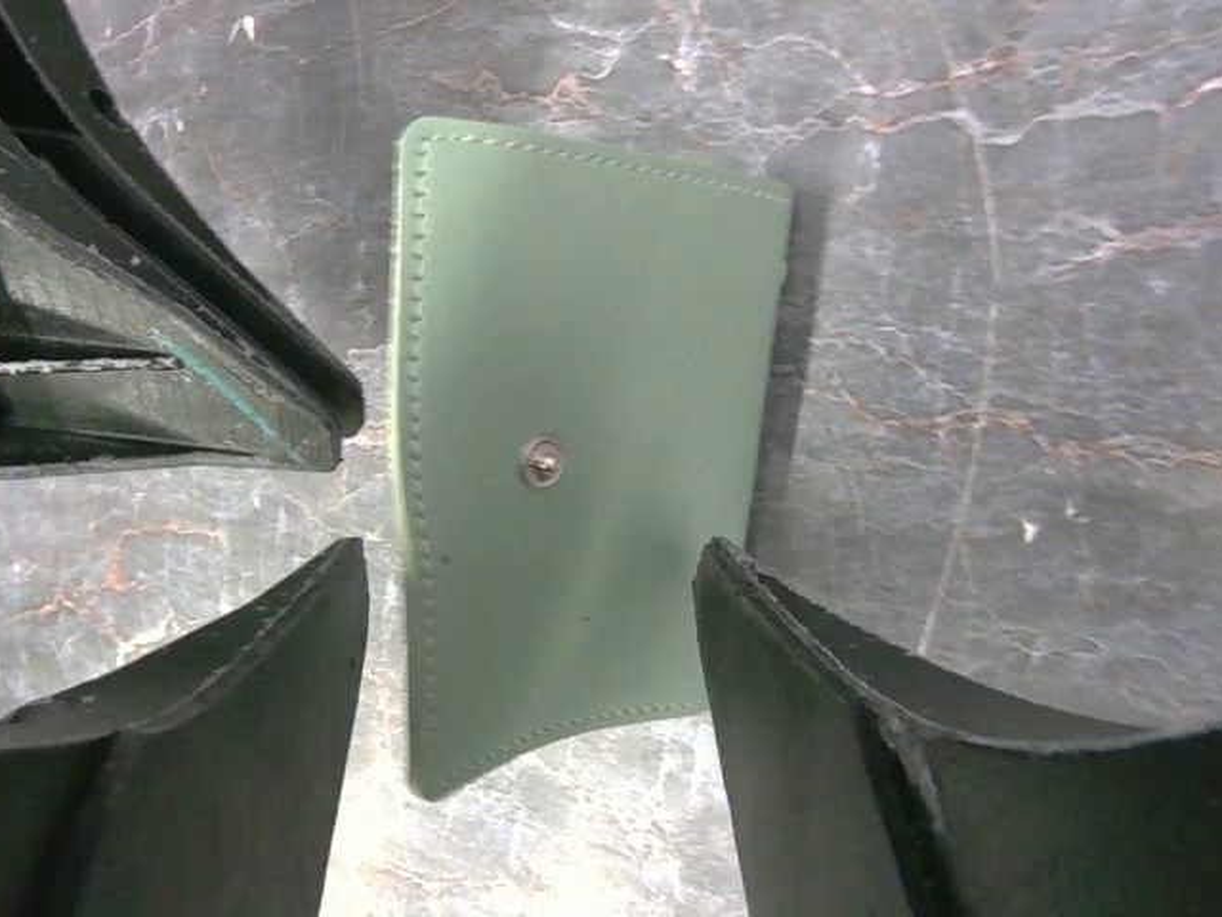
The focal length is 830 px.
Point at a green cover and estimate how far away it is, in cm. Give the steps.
Pixel: (592, 266)
Endpoints: (566, 735), (596, 144)
Size in the image = sqrt((596 - 566)^2 + (735 - 144)^2) = 592 px
Physical size ≈ 10.2 cm
Depth = focal length * physical size / size in the image = 830 * 10.2 / 592 = 14.3 cm
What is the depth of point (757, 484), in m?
0.172
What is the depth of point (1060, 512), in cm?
14.3
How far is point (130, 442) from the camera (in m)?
0.169
